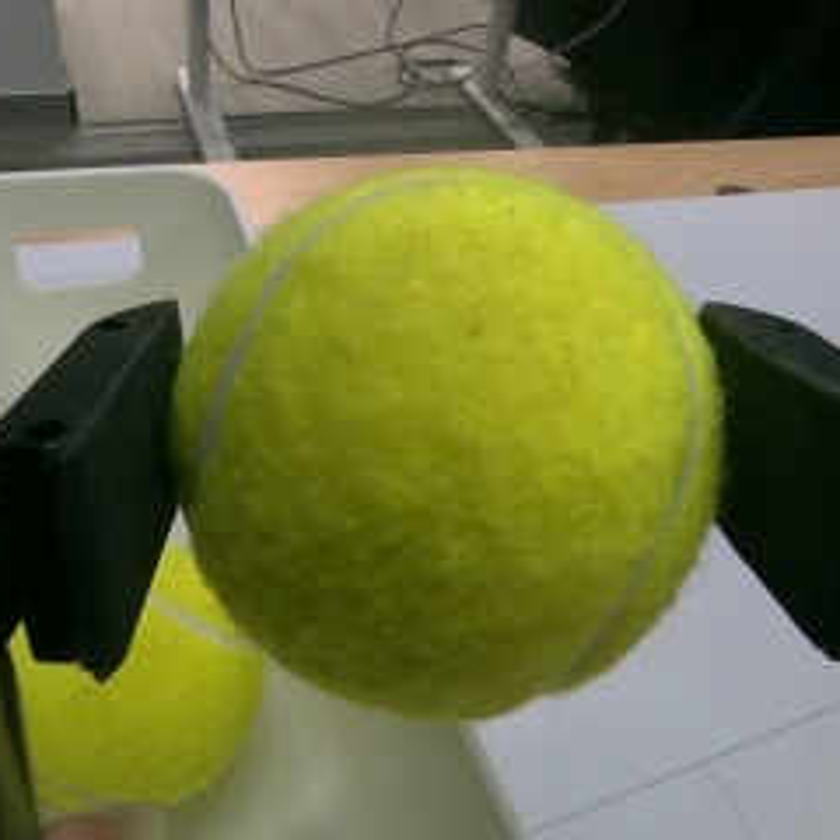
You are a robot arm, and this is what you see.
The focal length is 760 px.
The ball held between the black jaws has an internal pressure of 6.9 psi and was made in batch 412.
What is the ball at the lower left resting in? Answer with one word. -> Tray
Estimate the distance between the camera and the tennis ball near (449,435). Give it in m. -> 0.071 meters
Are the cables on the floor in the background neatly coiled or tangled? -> Loosely tangled
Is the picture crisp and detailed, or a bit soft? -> The picture is a bit soft and grainy.
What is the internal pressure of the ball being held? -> The held ball's internal pressure is 6.9 psi.
